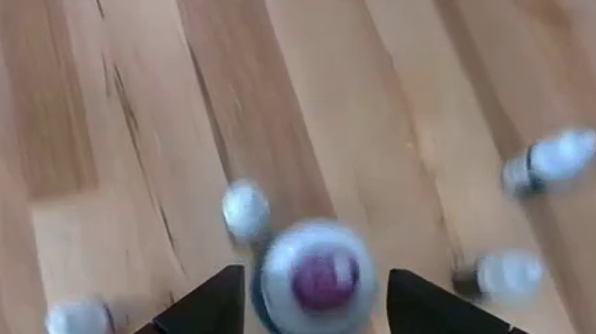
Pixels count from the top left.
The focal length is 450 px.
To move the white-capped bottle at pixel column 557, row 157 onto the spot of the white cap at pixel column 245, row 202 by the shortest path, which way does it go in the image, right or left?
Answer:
left
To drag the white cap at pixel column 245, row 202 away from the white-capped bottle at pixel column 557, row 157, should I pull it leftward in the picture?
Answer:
yes
